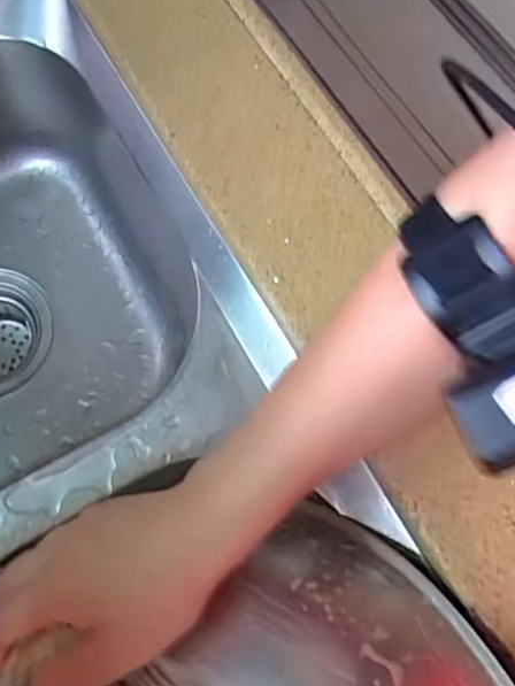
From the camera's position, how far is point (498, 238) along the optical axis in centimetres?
25.2

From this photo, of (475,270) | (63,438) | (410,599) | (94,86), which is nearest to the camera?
(475,270)

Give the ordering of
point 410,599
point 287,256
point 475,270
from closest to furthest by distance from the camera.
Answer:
point 475,270 → point 410,599 → point 287,256

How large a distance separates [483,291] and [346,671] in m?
0.16

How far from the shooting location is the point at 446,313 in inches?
10.02

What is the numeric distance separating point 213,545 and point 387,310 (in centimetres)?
12.4

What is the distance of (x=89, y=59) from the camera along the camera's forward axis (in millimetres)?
420

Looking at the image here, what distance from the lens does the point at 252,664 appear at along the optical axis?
0.29 m

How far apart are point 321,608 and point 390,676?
0.121 ft

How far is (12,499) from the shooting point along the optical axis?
0.36 metres

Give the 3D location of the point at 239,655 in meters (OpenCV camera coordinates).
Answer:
(-0.008, 0.129, 0.292)

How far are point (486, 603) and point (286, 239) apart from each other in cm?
20.5

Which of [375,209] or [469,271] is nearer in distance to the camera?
[469,271]

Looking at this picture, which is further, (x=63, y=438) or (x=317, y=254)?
(x=63, y=438)

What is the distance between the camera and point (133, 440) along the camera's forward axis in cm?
37.0

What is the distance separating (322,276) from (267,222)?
0.04 meters

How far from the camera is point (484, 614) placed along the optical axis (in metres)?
0.33

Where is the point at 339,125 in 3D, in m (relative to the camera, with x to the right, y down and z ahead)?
(0.050, -0.133, 0.397)

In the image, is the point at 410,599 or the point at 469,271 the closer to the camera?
the point at 469,271

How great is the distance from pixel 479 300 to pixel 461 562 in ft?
0.49

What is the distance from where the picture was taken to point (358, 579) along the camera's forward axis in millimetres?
338

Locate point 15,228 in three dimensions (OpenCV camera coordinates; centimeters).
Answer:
(-21.1, -10.0, 55.6)

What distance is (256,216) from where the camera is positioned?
1.239 ft
